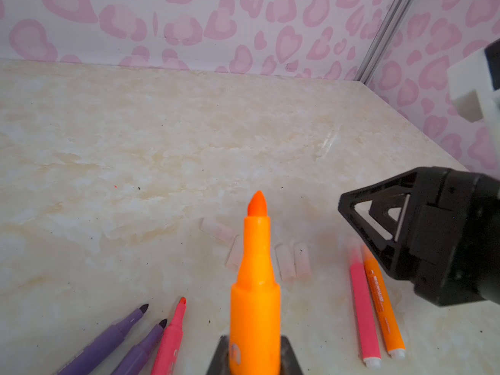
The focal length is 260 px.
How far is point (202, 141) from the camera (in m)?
0.380
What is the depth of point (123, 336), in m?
0.194
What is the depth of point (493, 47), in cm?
14.4
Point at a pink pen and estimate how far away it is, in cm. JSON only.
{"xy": [161, 374], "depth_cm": 17.9}
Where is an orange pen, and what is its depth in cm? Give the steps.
Pixel: (255, 289)
Opposite edges: (230, 311), (280, 312)
Size in pixels = √((280 − 230)² + (312 − 311)²) = 50 px
True size ≈ 1.4 cm
Distance = focal length × true size / size in pixels = 260 × 1.4 / 50 = 7.3 cm
